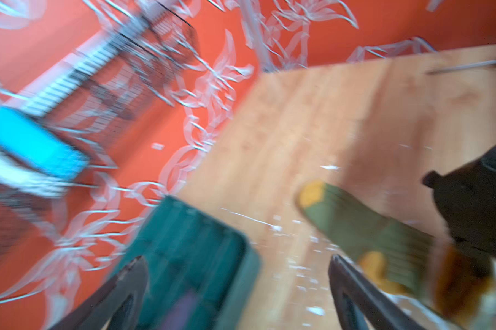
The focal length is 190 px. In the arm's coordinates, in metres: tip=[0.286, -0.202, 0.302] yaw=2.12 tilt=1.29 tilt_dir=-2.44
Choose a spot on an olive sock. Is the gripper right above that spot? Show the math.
Olive sock: at (362, 228)
Where the gripper would land: (326, 324)
Offset right in the picture ≈ 0.099 m
Offset up in the picture ≈ 0.115 m
Picture right, in the arm's axes = (cos(yaw), sin(yaw)) = (cos(2.12), sin(2.12)) = (-0.522, 0.853)
Picture up, in the arm's axes = (-sin(yaw), cos(yaw)) = (-0.853, -0.522)
Move = offset right × picture right + offset up × picture up = 0.099 × (-0.522, 0.853) + 0.115 × (-0.853, -0.522) = (-0.150, 0.024) m
New position = tip + move = (0.286, -0.202) + (-0.150, 0.024) = (0.136, -0.178) m
Length of the move = √((-0.150)² + 0.024²) = 0.152 m
Lined up (within 0.02 m)? 0.152 ≥ 0.02, so no
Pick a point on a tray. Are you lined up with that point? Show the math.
Tray: at (196, 228)
Where the gripper would land: (326, 324)
Offset right in the picture ≈ -0.217 m
Offset up in the picture ≈ 0.164 m
Picture right, in the arm's axes = (cos(yaw), sin(yaw)) = (cos(2.12), sin(2.12)) = (-0.522, 0.853)
Picture up, in the arm's axes = (-sin(yaw), cos(yaw)) = (-0.853, -0.522)
Move = offset right × picture right + offset up × picture up = -0.217 × (-0.522, 0.853) + 0.164 × (-0.853, -0.522) = (-0.027, -0.271) m
New position = tip + move = (0.286, -0.202) + (-0.027, -0.271) = (0.259, -0.473) m
Length of the move = √((-0.027)² + (-0.271)²) = 0.272 m
Lined up (within 0.02 m)? 0.272 ≥ 0.02, so no
